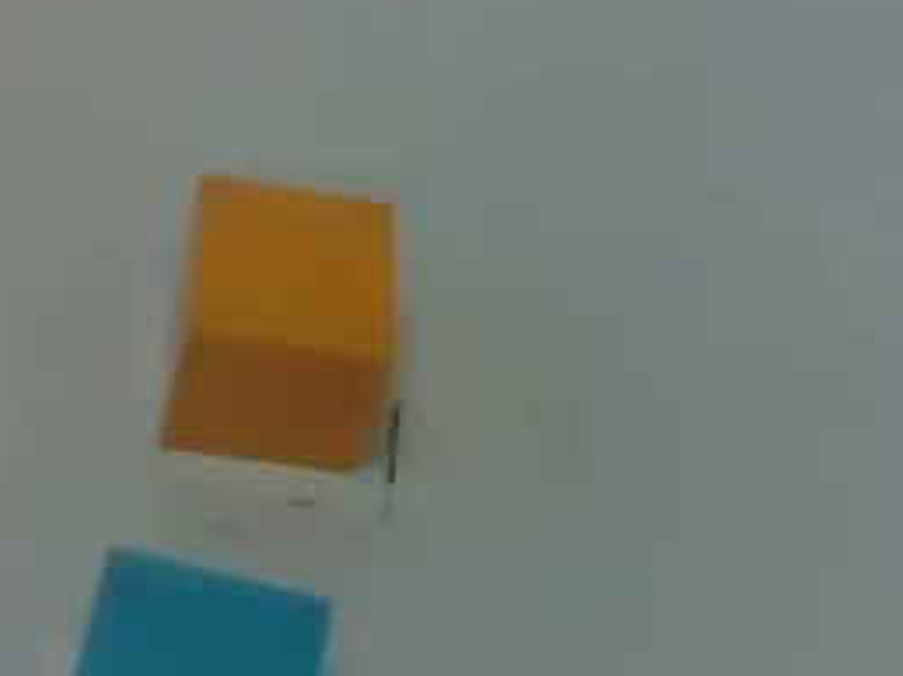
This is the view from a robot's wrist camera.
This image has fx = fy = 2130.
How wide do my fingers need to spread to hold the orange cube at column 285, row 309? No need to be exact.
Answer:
It's about 4 cm across.
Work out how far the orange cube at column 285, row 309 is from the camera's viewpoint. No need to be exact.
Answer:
It's about 41 cm away.
